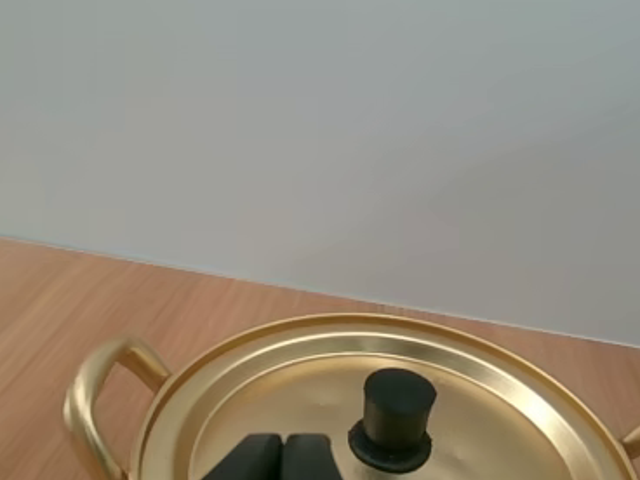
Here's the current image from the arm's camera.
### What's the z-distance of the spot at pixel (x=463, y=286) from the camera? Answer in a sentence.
Measured from the camera, the spot at pixel (x=463, y=286) is 17 in away.

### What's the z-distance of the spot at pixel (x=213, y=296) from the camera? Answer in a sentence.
Measured from the camera, the spot at pixel (x=213, y=296) is 17 in away.

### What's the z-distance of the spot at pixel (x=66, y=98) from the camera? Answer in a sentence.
Measured from the camera, the spot at pixel (x=66, y=98) is 16 in away.

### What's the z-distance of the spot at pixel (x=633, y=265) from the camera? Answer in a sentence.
Measured from the camera, the spot at pixel (x=633, y=265) is 16 in away.

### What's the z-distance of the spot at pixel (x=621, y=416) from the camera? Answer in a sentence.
Measured from the camera, the spot at pixel (x=621, y=416) is 14 in away.

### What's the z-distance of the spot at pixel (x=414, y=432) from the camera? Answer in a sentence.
Measured from the camera, the spot at pixel (x=414, y=432) is 8 in away.

